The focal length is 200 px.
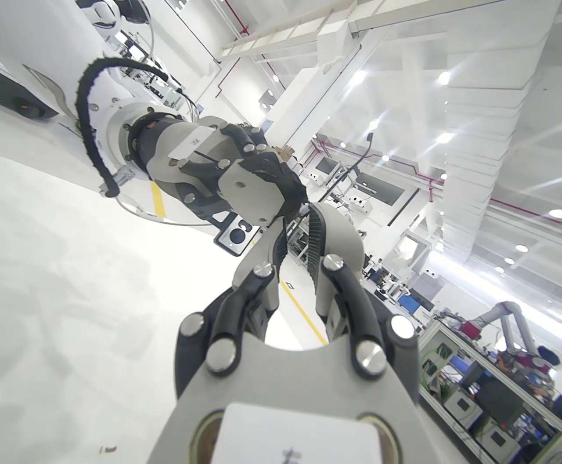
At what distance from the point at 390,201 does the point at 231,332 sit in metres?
7.68

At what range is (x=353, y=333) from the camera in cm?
6.2

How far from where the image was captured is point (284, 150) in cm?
466.7

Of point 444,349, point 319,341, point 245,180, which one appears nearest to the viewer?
point 245,180

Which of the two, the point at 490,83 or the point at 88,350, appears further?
the point at 490,83

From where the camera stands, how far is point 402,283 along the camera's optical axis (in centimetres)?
678.6

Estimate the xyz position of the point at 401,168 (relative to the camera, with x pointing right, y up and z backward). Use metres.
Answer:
(3.684, 1.714, -6.887)

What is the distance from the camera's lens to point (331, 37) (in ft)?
14.38

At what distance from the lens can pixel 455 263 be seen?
6801 millimetres

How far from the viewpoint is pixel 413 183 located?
6.90 meters

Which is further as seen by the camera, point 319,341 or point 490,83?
point 490,83

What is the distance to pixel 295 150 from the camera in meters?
5.21

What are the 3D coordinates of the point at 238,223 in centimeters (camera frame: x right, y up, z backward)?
(-7.0, -0.8, -23.1)

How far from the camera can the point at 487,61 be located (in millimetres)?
3646

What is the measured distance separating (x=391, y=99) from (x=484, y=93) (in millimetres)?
2024

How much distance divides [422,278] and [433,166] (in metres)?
3.80

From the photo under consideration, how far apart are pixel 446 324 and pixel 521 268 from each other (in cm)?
606.6

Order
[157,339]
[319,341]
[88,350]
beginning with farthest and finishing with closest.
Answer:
[319,341]
[157,339]
[88,350]

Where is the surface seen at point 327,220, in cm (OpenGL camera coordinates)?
(1.6, -0.2, -10.8)

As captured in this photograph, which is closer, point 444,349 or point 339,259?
point 339,259

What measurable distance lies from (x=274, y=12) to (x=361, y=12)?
2977 millimetres

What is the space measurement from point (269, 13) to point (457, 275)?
10.07 meters

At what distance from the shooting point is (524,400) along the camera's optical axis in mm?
1966
